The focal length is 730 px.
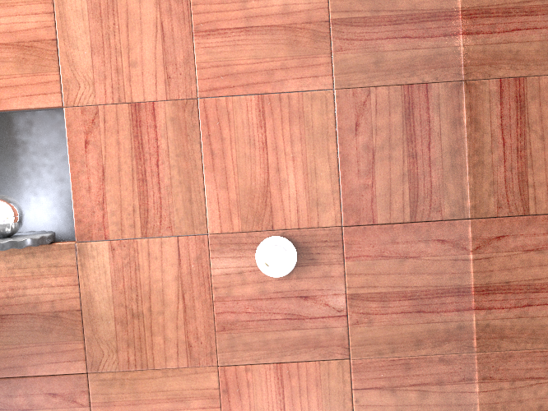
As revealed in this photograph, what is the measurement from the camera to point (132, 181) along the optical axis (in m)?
1.73

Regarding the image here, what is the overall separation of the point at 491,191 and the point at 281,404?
73 cm

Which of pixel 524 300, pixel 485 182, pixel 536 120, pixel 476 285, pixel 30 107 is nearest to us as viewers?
pixel 536 120

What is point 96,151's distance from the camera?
1.73m

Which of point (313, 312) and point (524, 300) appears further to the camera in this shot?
point (313, 312)

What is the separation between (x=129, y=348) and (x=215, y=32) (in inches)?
30.4

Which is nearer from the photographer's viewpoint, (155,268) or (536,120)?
(536,120)

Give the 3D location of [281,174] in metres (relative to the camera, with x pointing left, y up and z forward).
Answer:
(-0.02, 0.07, 1.70)

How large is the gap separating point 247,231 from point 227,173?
0.14 metres

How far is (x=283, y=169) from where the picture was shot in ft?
5.57

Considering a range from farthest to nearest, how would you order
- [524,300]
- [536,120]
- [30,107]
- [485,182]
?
1. [30,107]
2. [485,182]
3. [524,300]
4. [536,120]

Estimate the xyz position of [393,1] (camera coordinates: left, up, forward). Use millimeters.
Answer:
(-271, 463, 1643)

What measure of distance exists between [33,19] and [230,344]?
0.88 metres

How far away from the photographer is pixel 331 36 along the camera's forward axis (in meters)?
1.67

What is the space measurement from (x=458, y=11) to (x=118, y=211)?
35.9 inches

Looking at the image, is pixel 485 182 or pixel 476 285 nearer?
pixel 485 182

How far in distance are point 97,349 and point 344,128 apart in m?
0.79

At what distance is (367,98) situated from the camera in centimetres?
166

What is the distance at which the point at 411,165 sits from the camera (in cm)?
167

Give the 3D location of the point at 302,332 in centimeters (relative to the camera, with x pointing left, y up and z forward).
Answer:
(-7, -30, 173)

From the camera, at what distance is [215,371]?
1.75 m

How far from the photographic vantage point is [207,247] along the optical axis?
173cm

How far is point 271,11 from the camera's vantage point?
167 cm
